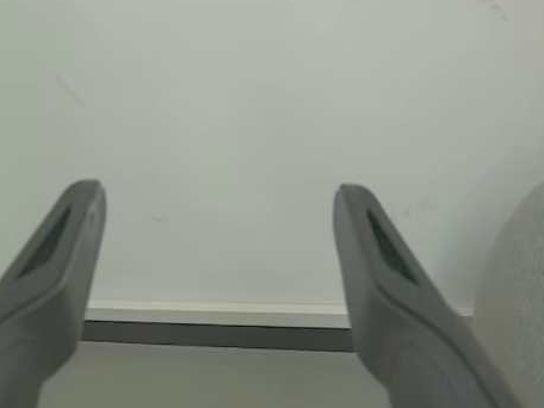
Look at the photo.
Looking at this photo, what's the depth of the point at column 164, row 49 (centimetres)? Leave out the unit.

59.3

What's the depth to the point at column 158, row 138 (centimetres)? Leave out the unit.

65.0

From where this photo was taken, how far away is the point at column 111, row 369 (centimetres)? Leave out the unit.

78.5

